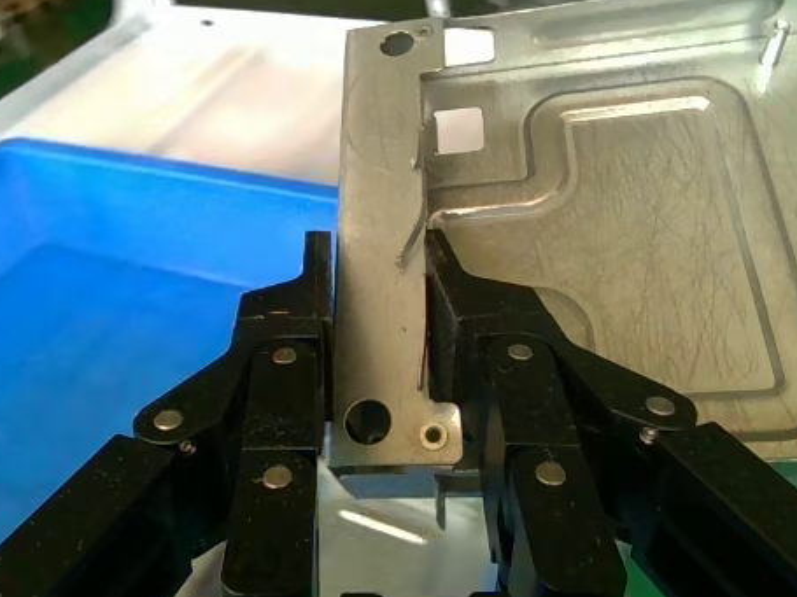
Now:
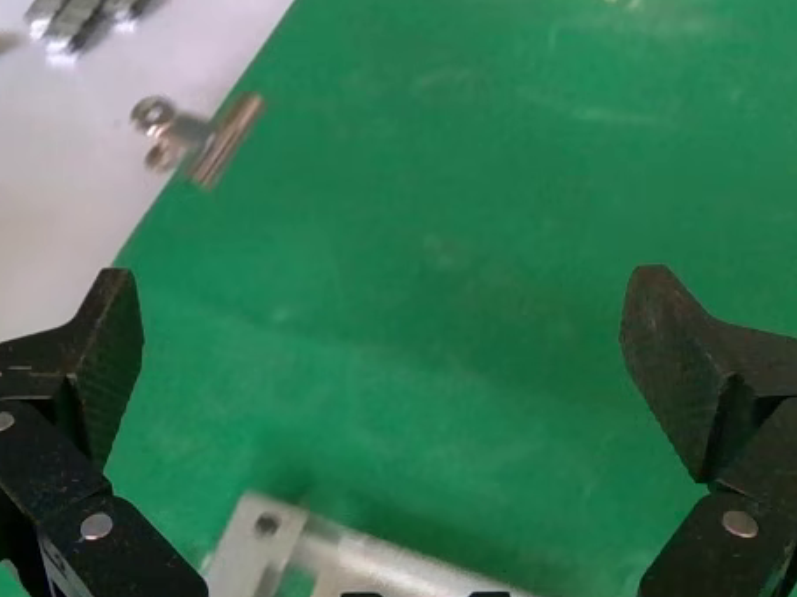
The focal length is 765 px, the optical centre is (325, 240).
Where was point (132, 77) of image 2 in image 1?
[455, 553]
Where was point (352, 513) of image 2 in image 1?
out of view
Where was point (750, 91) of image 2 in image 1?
out of view
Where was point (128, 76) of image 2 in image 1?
[451, 551]
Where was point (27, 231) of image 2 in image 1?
out of view
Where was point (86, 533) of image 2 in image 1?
on the gripper
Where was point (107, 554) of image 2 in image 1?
on the gripper
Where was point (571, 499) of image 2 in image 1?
out of view
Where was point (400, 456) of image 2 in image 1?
out of view
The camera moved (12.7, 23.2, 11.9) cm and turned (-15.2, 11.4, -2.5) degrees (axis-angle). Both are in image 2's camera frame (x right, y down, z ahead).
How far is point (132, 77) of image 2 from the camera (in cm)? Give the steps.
Match in image 1: (455, 553)
Lens distortion: small
Corrected for the turn = (455, 553) rotated by (15.2, -11.4, 2.5) degrees = (289, 334)
Parallax in y = 334 - 77 = 257 px
Pixels from centre = 334 - 240 = 94 px
Depth = (focal length * move down - pixels from centre * move ahead) / parallax = (765 * 23.2 - 94 * 11.9) / 257 = (17748 - 1118.6) / 257 = 16629.4 / 257 = 64.7 cm
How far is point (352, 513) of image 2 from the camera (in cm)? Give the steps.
Match in image 1: out of view, so can't triangulate
Depth by eye ≈ 29.8 cm
